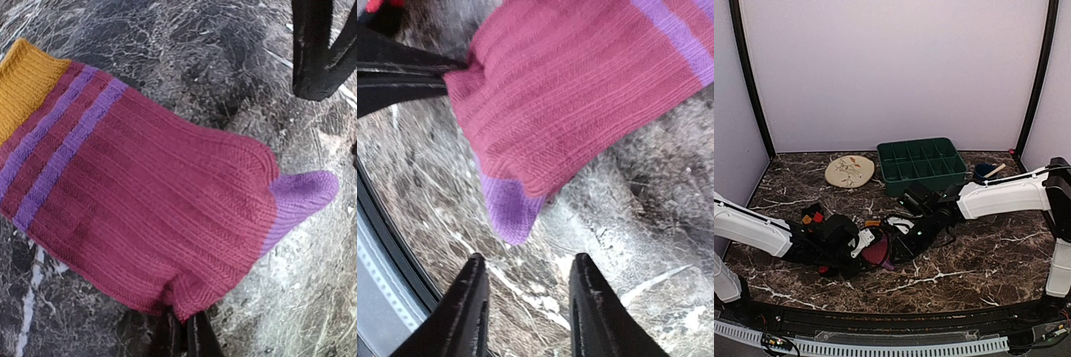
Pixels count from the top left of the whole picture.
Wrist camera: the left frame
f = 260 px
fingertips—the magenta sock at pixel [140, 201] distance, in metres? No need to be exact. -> 0.05 m away.
